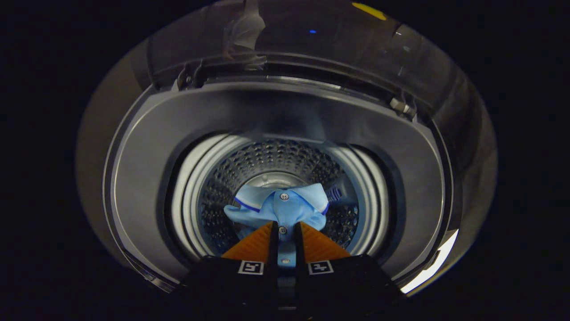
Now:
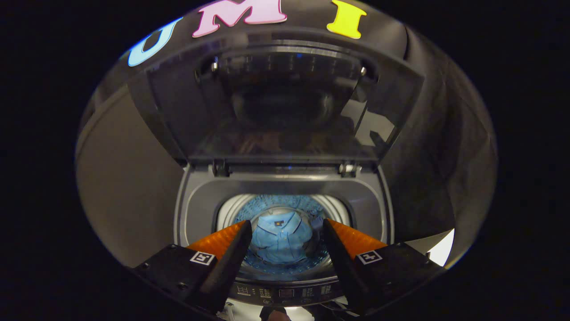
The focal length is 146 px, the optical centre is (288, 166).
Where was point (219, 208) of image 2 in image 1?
[181, 156]
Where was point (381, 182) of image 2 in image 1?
[436, 141]
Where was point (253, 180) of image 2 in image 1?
[241, 90]
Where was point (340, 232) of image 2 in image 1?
on the gripper
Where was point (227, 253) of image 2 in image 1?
on the gripper
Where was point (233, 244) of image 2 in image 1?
on the gripper
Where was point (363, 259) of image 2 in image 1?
on the gripper
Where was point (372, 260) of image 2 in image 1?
on the gripper
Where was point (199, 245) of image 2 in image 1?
on the gripper
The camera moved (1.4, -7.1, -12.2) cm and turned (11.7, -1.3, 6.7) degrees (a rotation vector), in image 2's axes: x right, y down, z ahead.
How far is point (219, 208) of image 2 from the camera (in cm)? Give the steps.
Same point in image 1: (181, 156)
Lens distortion: too large to triangulate
Depth by eye ~ 28.0 cm
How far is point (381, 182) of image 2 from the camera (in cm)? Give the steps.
Same point in image 1: (436, 141)
Lens distortion: too large to triangulate
Depth by eye ~ 23.2 cm
